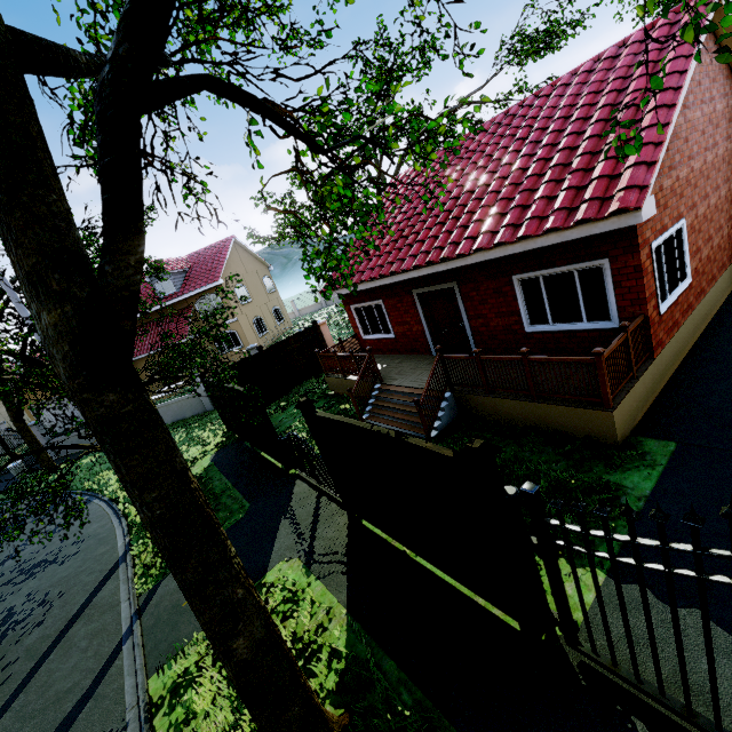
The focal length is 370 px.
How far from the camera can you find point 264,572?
684 centimetres

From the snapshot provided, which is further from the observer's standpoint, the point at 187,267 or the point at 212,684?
the point at 187,267

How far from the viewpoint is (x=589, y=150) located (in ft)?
23.8

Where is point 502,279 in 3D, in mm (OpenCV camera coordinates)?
(3282, -2074, 8789)

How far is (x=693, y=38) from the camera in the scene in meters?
3.22

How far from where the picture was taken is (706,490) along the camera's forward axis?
16.6 ft

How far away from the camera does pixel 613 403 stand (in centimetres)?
629

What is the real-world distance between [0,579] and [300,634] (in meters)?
11.0

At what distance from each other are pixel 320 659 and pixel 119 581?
246 inches

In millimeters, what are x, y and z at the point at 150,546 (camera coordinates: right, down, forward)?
(-5380, 4495, 9133)

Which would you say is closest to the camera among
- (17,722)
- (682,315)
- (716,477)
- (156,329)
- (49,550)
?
(716,477)

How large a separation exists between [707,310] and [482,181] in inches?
252

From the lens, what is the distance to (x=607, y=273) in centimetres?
701

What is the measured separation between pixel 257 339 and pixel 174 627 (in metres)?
25.6

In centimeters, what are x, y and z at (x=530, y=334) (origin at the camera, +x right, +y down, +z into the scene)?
(399, -77, 891)

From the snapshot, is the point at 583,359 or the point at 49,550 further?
the point at 49,550

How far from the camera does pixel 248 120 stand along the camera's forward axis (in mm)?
3811

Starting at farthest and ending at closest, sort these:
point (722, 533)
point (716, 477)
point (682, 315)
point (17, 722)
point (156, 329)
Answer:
1. point (156, 329)
2. point (682, 315)
3. point (17, 722)
4. point (716, 477)
5. point (722, 533)

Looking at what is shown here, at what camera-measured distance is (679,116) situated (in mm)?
7395

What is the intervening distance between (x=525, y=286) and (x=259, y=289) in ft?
94.6

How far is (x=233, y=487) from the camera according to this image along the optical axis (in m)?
10.4

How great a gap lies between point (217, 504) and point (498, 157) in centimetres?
1199

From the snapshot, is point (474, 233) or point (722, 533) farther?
point (474, 233)
